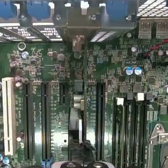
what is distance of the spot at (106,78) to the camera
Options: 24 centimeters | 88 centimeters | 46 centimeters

24 centimeters

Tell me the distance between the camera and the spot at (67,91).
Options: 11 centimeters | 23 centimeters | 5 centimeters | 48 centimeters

23 centimeters

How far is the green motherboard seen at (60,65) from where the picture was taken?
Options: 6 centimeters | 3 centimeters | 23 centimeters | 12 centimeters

23 centimeters

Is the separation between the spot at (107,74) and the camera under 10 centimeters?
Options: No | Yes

No

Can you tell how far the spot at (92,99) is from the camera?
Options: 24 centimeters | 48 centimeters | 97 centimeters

24 centimeters

